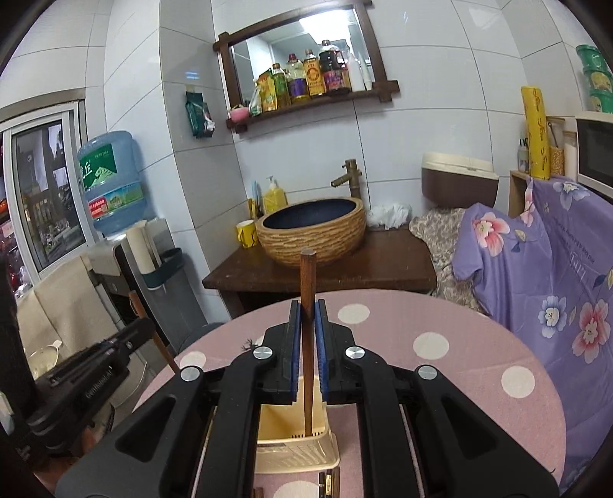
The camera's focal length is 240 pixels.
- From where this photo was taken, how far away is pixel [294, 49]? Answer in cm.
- 76.9 cm
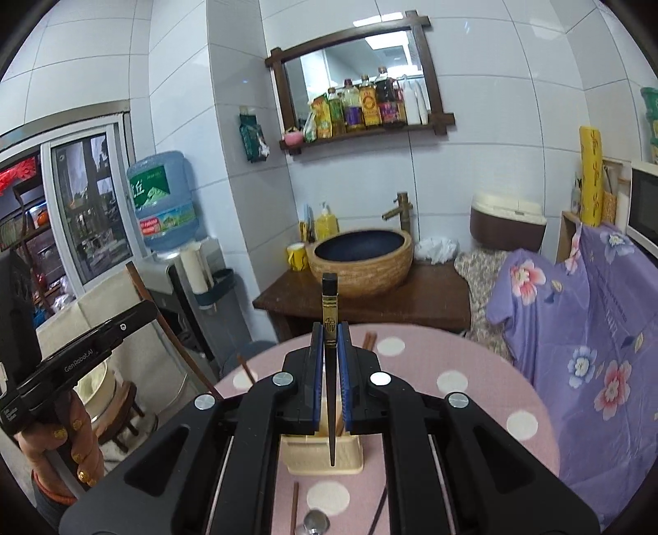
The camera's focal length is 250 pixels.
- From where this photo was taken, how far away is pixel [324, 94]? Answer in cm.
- 87.0 cm
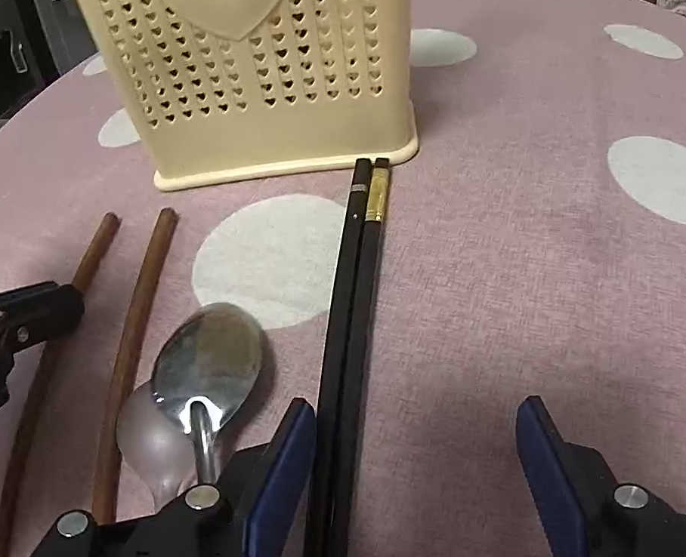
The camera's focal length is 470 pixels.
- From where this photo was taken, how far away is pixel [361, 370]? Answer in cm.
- 14.0 cm
